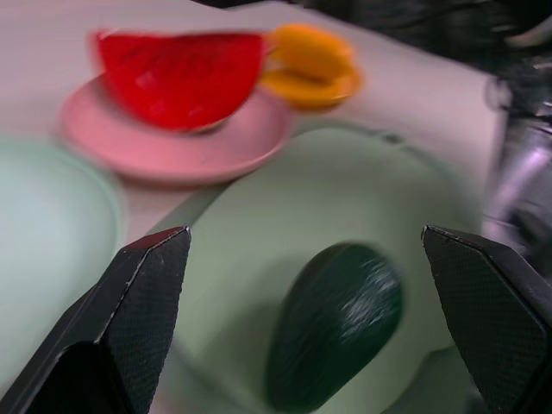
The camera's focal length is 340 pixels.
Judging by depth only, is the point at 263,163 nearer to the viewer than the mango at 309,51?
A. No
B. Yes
B.
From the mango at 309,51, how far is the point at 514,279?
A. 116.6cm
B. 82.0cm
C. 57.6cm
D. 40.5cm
D.
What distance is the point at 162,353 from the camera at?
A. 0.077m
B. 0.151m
A.
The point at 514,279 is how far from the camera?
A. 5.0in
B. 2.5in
B.
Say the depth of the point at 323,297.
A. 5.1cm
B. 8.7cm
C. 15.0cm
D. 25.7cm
C.
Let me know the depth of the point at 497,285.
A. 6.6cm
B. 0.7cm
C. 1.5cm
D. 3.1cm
A.
